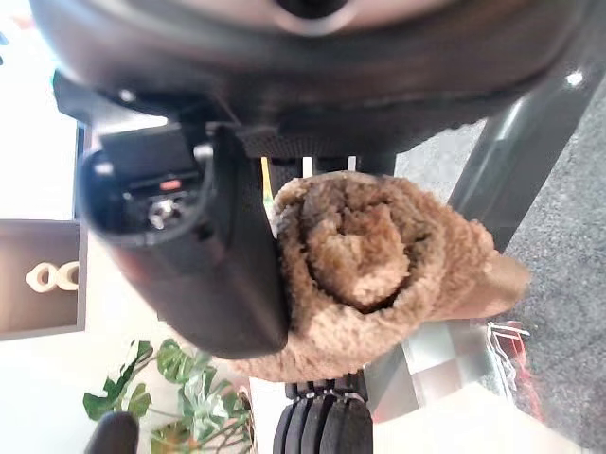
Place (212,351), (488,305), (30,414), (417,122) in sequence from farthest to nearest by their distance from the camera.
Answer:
1. (30,414)
2. (488,305)
3. (212,351)
4. (417,122)

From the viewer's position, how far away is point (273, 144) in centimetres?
6.4

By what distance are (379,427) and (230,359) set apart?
385mm

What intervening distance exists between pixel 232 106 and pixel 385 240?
54 millimetres

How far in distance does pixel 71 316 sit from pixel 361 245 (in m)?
1.589

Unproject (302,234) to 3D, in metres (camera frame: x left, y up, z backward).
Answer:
(0.000, 0.000, -0.085)

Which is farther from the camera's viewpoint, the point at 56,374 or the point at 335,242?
the point at 56,374

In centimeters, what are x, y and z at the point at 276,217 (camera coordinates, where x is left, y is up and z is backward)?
(0.8, 0.5, -9.0)

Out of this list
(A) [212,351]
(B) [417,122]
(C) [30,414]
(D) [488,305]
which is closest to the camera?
(B) [417,122]

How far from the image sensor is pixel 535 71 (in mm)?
48

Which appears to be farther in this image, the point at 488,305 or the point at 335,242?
the point at 488,305

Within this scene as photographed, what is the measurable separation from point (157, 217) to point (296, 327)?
0.050m

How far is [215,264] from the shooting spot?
58 mm

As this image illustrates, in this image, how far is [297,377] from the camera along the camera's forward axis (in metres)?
0.097

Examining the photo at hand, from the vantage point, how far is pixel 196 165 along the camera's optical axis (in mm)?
55

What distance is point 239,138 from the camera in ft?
0.201

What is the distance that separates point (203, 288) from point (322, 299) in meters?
0.035

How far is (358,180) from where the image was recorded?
91 millimetres

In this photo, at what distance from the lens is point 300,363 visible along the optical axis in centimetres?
9.2

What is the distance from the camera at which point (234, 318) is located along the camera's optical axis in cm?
6.9

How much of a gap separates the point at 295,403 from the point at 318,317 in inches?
4.54

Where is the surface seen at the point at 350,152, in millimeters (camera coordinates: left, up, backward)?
(-12, 19, -67)

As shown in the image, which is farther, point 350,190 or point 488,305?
point 488,305
